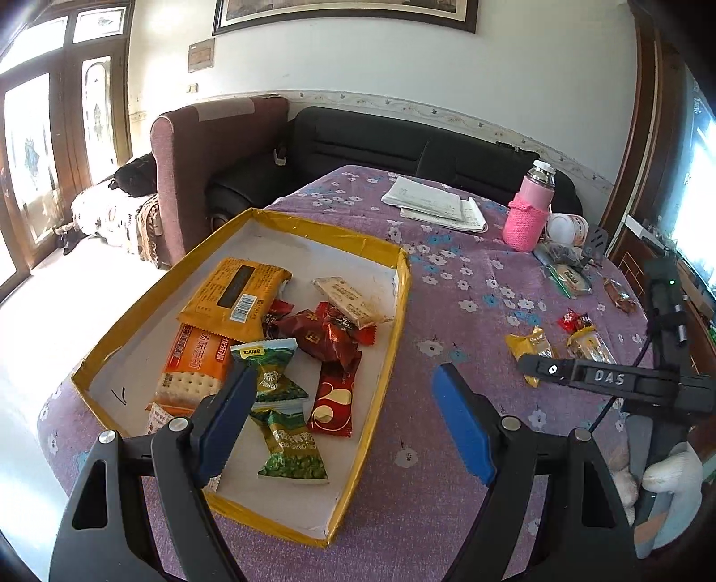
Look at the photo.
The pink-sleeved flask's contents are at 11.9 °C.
[request] Any idea how far the yellow pack near (x=530, y=345) is from the pink sleeved flask near (x=530, y=211), in cm? Return JSON.
[reply] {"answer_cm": 29.4}
[request] does the pink sleeved flask near (x=530, y=211) sit further than 18 cm away from the lens
Return JSON.
[reply] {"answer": true}
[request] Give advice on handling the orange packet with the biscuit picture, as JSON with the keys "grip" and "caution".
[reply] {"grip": "gentle hold on the sides", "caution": "avoid squeezing, as the contents may crumble"}
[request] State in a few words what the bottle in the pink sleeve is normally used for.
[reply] Carrying drinks
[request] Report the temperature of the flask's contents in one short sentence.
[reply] The flask's contents are at 11.9 °C.
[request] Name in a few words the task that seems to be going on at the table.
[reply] Sorting packaged snacks
[request] How far does the white cup near (x=568, y=225) lie from the point of view of this shot, in cm? Return JSON.
[reply] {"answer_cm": 47.5}
